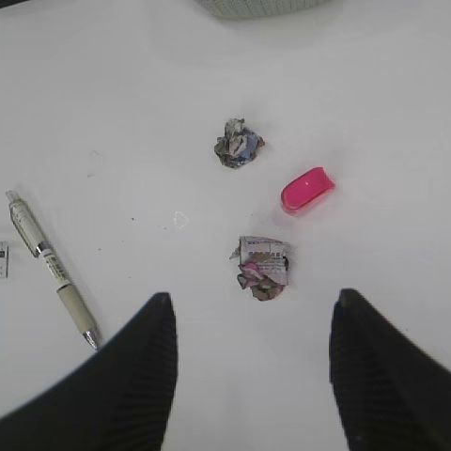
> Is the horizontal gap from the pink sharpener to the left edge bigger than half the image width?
yes
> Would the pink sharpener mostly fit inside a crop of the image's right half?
yes
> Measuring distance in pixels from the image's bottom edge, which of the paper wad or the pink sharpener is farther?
the pink sharpener
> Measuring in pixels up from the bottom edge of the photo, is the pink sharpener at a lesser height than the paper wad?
no
